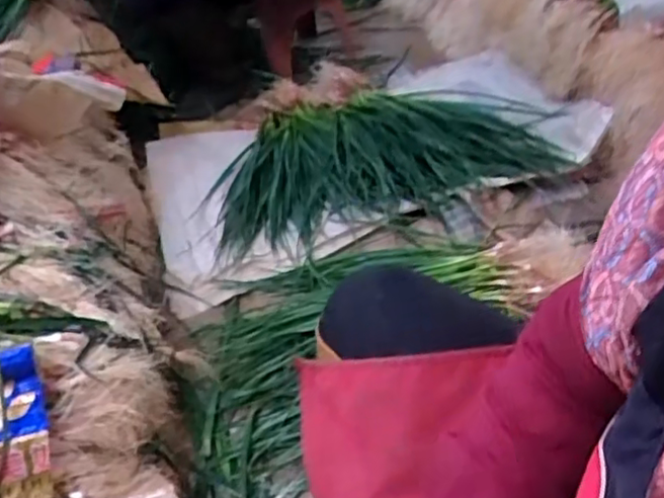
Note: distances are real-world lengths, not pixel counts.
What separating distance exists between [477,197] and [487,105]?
1.391 feet

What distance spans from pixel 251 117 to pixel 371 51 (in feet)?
1.840

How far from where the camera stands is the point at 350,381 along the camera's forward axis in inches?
20.86

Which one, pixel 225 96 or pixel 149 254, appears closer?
pixel 149 254

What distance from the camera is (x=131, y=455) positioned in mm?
789

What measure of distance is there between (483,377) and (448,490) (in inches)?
4.67

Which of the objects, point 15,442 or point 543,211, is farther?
point 543,211

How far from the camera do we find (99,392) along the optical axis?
2.483 ft

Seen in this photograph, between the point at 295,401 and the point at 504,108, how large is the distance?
94.7 centimetres

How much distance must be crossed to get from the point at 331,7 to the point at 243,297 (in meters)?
1.481

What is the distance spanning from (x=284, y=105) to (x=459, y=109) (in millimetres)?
453

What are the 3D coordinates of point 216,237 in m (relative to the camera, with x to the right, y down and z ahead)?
(-0.230, -0.023, 1.349)

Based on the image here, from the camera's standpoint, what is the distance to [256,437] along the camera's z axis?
0.975m

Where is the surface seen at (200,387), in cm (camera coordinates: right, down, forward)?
(-20.4, 21.6, 105.9)

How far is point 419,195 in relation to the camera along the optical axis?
1.320 metres

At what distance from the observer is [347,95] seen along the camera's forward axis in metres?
1.706

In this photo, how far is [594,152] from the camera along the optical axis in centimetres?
136.6

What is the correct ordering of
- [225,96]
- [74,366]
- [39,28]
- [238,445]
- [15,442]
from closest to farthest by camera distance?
1. [15,442]
2. [74,366]
3. [238,445]
4. [39,28]
5. [225,96]

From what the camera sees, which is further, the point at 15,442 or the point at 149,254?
the point at 149,254

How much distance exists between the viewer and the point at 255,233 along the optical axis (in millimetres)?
1332

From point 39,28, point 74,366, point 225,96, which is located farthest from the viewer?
point 225,96

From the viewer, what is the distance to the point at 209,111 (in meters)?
1.833

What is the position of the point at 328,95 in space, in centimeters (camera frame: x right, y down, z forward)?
(-0.9, -42.4, 186.6)
